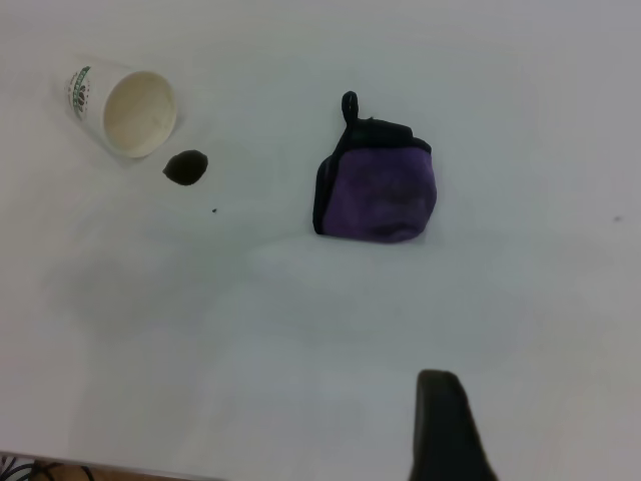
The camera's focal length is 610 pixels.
Input: Work out how far pixel (276,213) is from the camera's viewpoint.
Output: 0.580 m.
Input: Check whether the distance from the camera to the rag @ (380,191) is below 1 m.
Output: yes
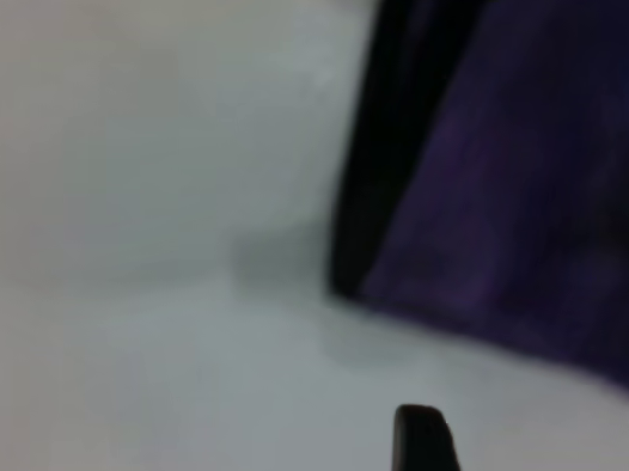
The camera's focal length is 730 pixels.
Input: Work out how far the rag @ (532,169) is from the camera's viewpoint.
Output: 0.184 m.
Input: Check whether the distance from the camera to pixel (178,231) is below 0.1 m.
Output: no
